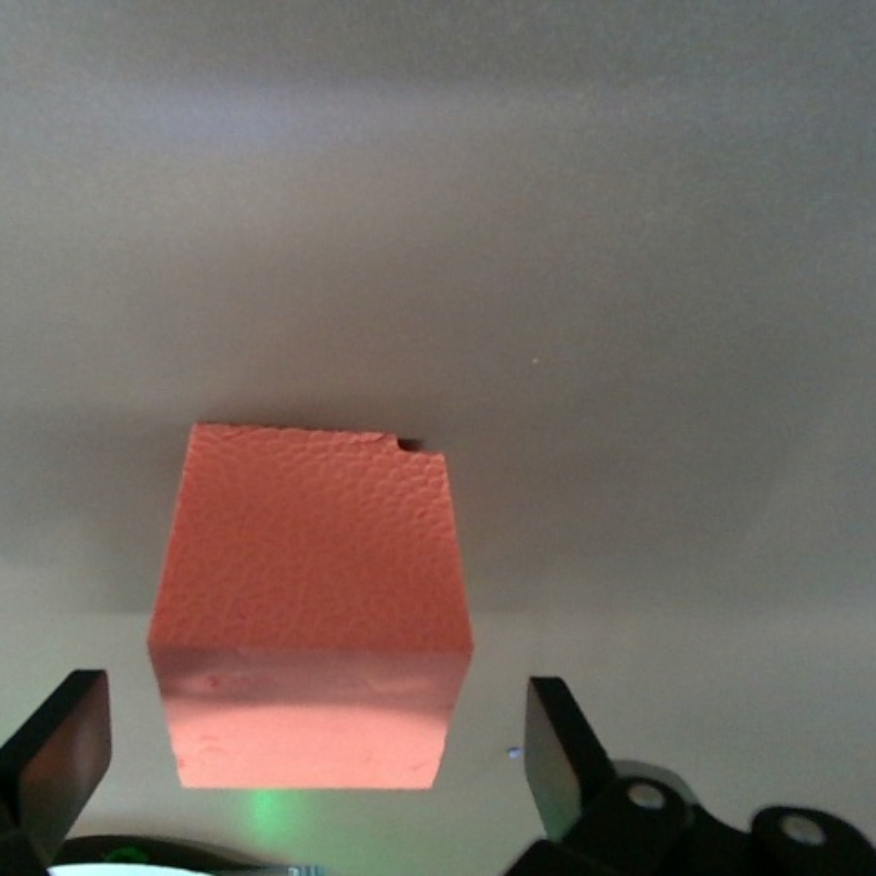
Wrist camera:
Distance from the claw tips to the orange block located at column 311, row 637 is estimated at 4.4 centimetres.
